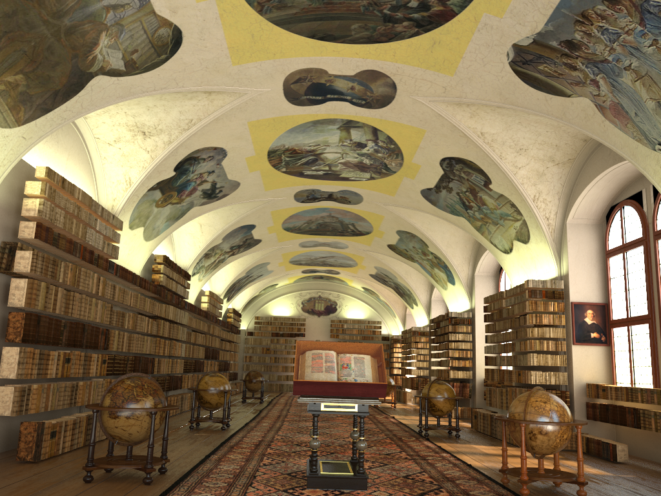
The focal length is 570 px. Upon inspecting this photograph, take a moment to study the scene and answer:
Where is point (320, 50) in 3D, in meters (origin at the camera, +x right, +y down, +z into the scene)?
(-0.19, -3.94, 10.78)

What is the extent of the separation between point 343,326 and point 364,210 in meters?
18.0

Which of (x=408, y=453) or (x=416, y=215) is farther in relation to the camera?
(x=416, y=215)

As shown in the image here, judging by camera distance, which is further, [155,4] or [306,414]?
[306,414]

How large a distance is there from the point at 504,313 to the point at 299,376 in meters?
9.08

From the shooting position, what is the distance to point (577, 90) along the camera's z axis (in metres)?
9.65

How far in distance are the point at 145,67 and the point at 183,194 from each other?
6.12 meters

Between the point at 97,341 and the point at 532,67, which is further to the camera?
the point at 97,341

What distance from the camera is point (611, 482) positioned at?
29.2ft

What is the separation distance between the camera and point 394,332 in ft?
127

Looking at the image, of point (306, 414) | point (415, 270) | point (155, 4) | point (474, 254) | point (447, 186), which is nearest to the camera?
point (155, 4)

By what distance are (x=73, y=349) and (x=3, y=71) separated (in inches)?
259

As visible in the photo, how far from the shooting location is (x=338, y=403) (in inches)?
306

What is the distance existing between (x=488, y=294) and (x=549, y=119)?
11.5 m

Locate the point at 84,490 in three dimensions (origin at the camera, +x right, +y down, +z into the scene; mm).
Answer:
(-3056, 2874, 7122)

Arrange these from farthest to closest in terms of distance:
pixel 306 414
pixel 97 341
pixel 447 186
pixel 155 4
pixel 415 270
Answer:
pixel 415 270, pixel 306 414, pixel 447 186, pixel 97 341, pixel 155 4

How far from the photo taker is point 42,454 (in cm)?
899

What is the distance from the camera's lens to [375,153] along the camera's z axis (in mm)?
15640

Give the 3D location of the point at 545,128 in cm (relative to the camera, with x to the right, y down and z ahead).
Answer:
(458, -280, 1222)

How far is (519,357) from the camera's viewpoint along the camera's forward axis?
1408 cm

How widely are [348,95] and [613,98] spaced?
543 centimetres

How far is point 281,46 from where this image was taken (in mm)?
10560

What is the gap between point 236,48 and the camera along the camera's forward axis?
10.4 metres
